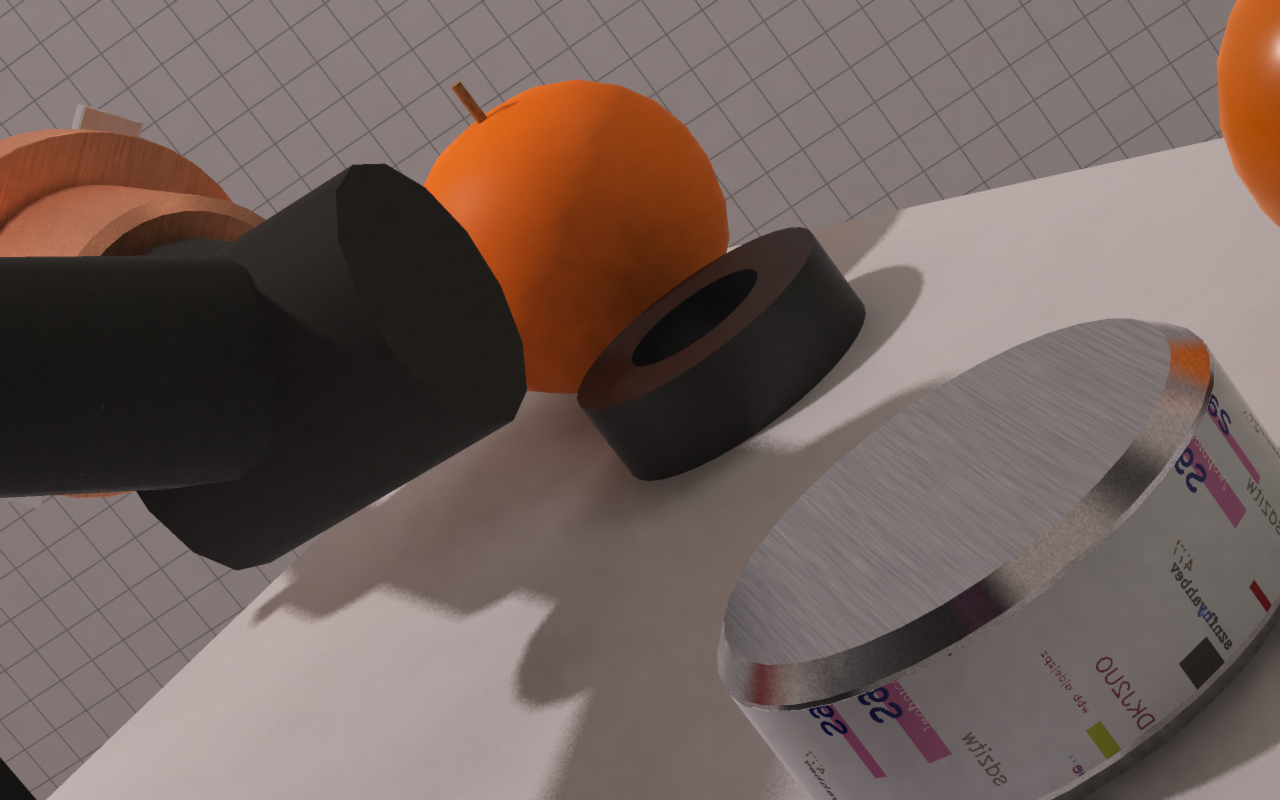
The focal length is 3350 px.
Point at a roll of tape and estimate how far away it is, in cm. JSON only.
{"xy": [731, 369], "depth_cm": 66.8}
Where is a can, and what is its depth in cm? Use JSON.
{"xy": [1016, 576], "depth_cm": 44.6}
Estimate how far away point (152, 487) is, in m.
0.61
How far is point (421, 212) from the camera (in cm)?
63.3
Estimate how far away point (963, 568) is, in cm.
45.4
